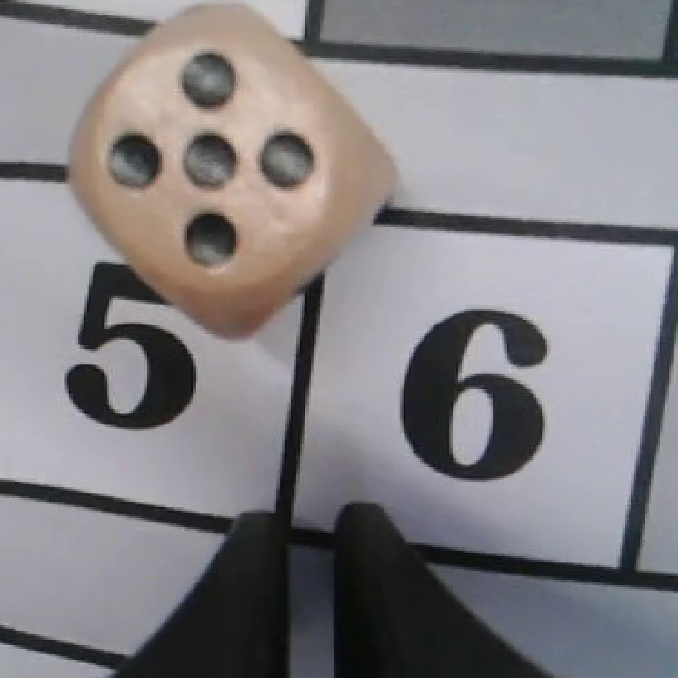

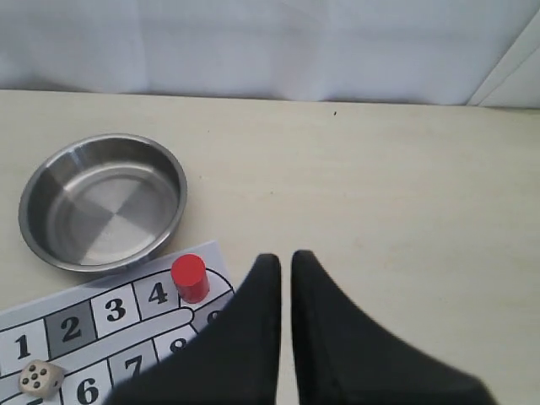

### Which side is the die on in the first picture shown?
left

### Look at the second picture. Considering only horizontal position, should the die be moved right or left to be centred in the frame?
right

